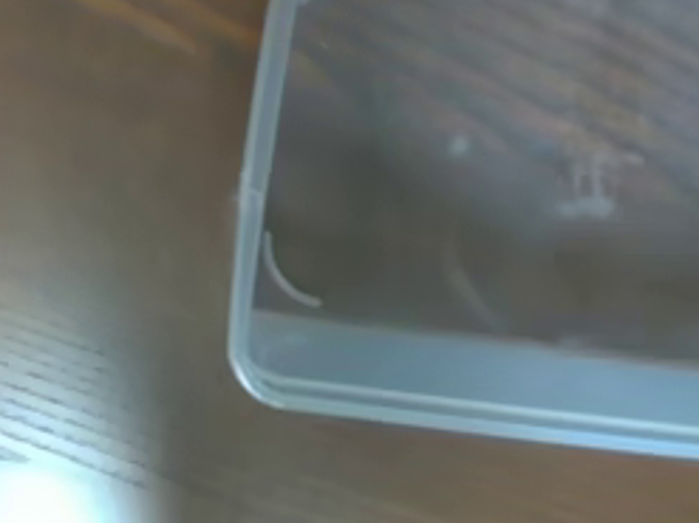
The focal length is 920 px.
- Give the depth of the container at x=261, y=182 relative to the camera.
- 38.1 cm
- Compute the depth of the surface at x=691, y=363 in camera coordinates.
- 44.3 cm
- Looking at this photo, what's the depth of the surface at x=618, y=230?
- 42.5 cm
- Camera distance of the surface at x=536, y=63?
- 40.5 cm
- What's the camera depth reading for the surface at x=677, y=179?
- 42.9 cm
